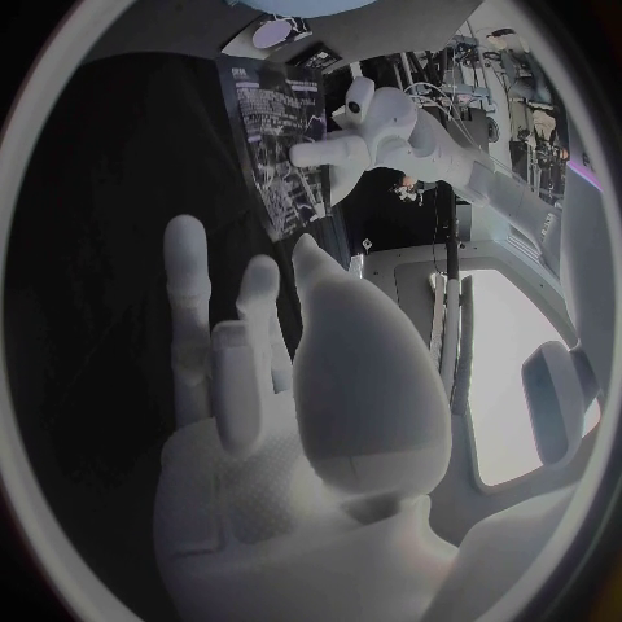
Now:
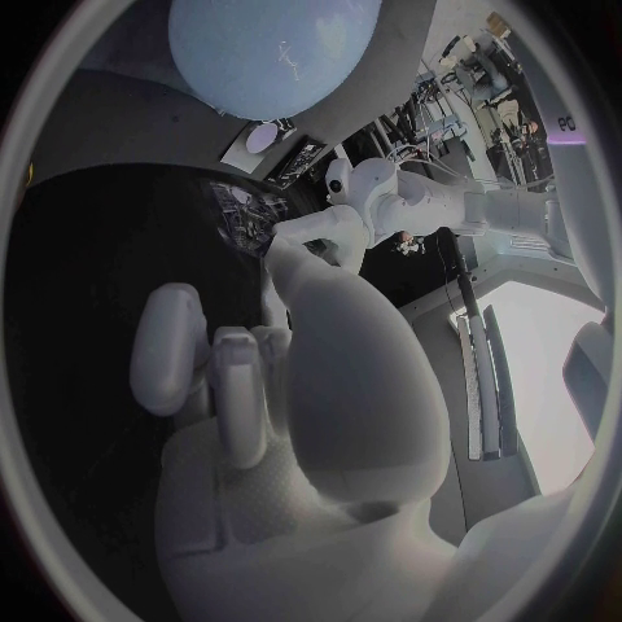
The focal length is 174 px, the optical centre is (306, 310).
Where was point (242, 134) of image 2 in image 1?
[251, 26]
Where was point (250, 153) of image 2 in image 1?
[255, 48]
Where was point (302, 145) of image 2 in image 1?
[315, 51]
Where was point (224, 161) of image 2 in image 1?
[226, 52]
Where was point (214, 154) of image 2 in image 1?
[215, 44]
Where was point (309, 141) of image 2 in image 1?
[323, 49]
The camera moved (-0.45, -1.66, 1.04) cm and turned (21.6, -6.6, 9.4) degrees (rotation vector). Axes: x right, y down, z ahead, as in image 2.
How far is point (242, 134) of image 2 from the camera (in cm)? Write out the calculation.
In image 1: (251, 26)
Lens distortion: too large to triangulate
Depth ≈ 27.9 cm
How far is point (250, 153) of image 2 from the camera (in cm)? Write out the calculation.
In image 1: (255, 48)
Lens distortion: too large to triangulate
Depth ≈ 34.9 cm
